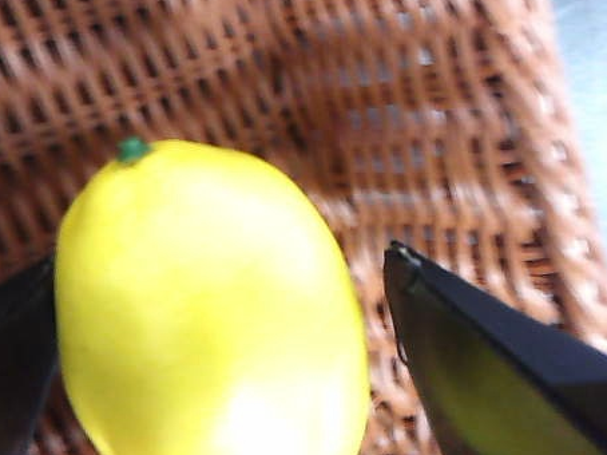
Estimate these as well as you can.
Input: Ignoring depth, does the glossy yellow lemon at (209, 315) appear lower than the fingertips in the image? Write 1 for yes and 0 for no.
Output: 1
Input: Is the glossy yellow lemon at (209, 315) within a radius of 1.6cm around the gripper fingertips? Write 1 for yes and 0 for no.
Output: 0
